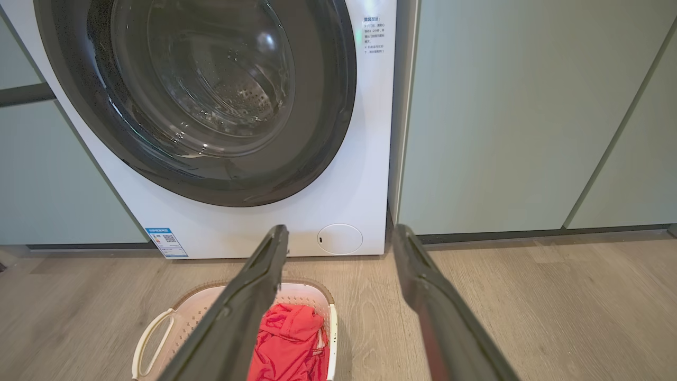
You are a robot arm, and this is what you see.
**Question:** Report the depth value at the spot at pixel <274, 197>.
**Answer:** about 20 inches

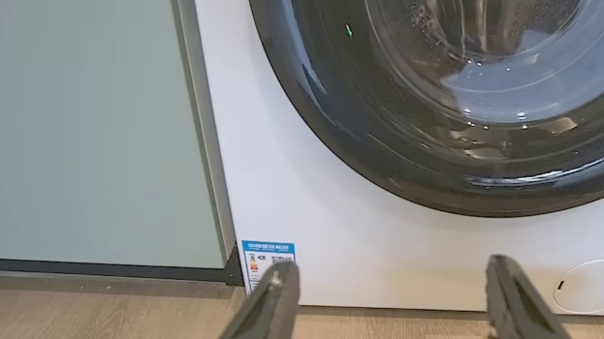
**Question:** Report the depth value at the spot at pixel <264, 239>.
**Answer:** about 24 inches

